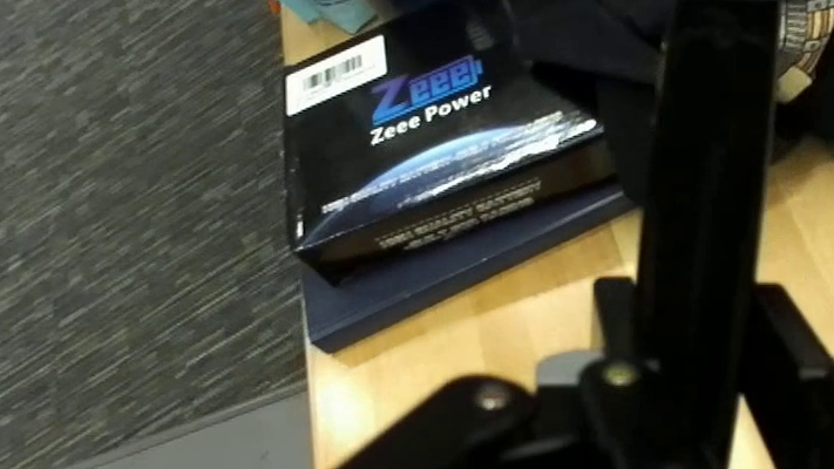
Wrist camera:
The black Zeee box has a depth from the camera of 0.426m.
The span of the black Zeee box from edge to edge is 0.146m.
